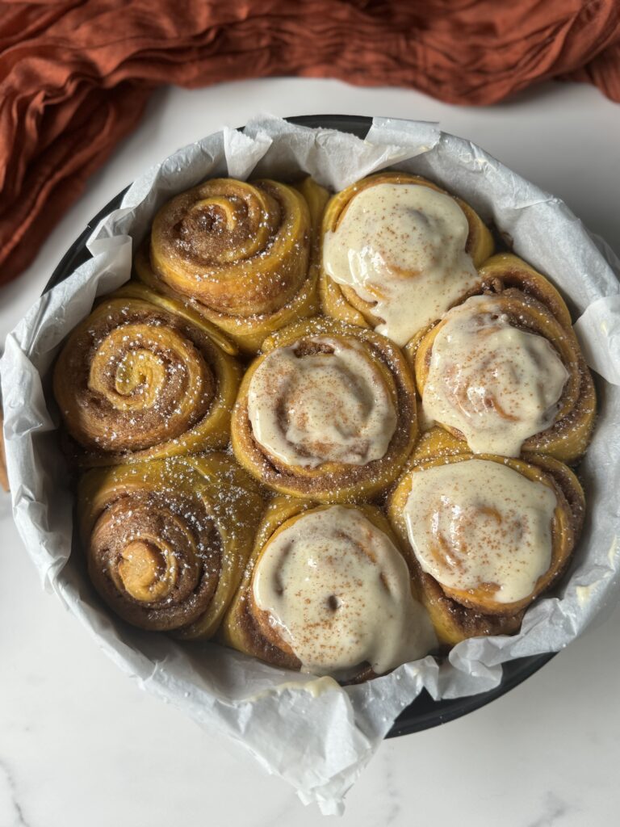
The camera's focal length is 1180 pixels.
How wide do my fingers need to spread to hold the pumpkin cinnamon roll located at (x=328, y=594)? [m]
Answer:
~0.079 m
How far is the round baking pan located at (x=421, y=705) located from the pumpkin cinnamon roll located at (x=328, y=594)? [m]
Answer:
~0.057 m
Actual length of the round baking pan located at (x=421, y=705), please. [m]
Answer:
~0.240 m
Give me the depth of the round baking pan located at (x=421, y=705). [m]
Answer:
~0.458 m
